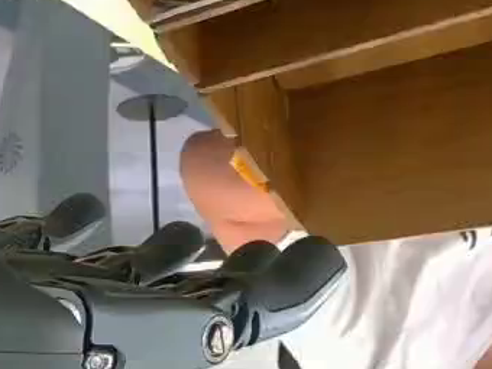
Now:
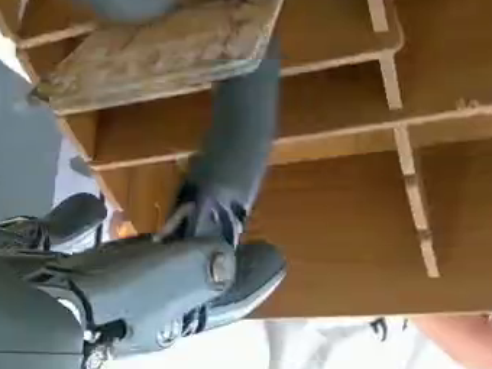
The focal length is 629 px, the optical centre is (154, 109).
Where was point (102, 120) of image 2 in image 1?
[208, 33]
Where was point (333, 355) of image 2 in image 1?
[425, 269]
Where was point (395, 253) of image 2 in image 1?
out of view
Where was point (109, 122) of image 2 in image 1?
[211, 37]
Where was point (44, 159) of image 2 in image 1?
[93, 109]
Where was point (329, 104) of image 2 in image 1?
out of view
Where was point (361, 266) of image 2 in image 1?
out of view
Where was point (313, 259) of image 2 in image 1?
[454, 166]
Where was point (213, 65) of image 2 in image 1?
out of view
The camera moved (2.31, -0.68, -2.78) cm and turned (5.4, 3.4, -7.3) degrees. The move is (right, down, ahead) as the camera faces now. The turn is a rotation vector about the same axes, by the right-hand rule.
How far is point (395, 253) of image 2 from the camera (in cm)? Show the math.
Match in image 1: out of view, so can't triangulate
Depth by eye ≈ 23.0 cm
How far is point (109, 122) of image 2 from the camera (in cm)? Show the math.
Match in image 1: (211, 37)
Lens distortion: small
Corrected for the turn = (211, 37) rotated by (-5.4, -3.4, 7.3) degrees = (178, 102)
Parallax in x = 178 − 109 = 69 px
Pixels from centre = 178 − 154 = 24 px
Depth = (focal length × move right − pixels from centre × move ahead) ÷ parallax = (629 × 2.31 − 24 × (-2.78)) ÷ 69 = (1452.99 − (-66.72)) ÷ 69 = 1519.71 ÷ 69 = 22.0 cm
